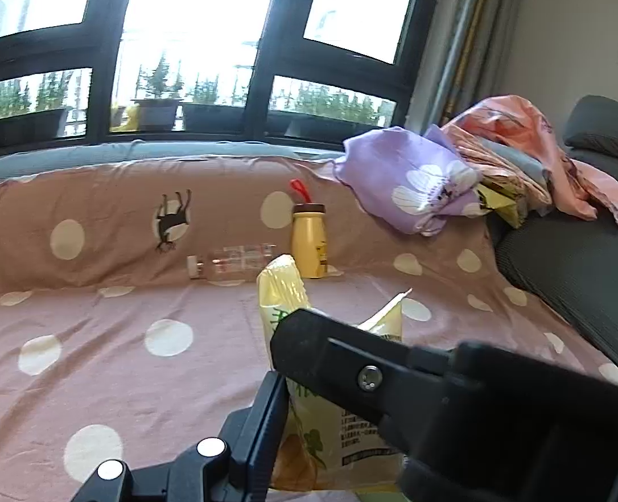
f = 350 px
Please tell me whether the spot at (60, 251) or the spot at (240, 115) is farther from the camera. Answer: The spot at (240, 115).
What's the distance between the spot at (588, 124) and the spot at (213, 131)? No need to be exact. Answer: 129 cm.
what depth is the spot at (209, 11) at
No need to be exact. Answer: 101 cm.
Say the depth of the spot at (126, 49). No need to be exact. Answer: 94 cm.
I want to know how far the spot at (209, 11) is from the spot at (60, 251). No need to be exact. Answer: 100 cm.
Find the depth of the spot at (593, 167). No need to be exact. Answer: 70 cm.
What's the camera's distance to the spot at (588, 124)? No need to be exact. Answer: 79 cm.
